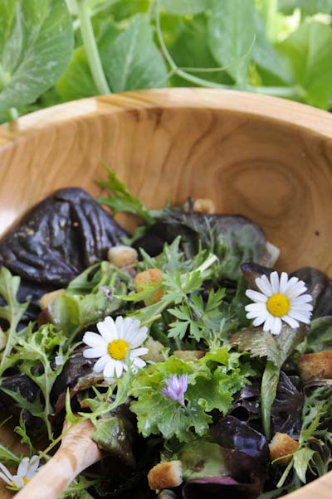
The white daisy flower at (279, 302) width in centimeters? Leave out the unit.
4.2

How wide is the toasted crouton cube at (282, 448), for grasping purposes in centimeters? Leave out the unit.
1.6

